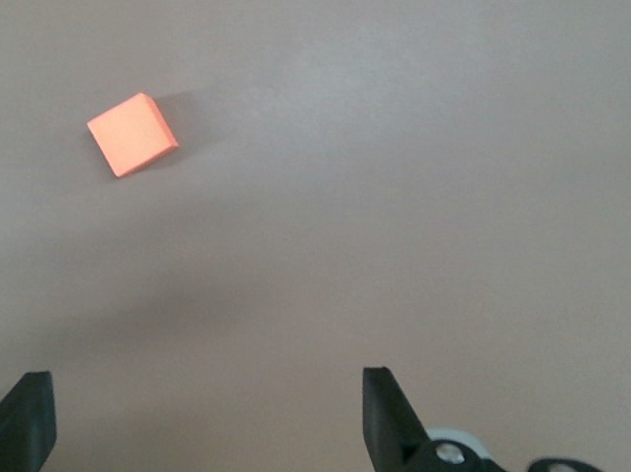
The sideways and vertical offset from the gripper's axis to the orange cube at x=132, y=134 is 9.6 cm to the left and 6.8 cm up.
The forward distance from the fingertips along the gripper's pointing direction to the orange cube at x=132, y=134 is 35.4 cm.
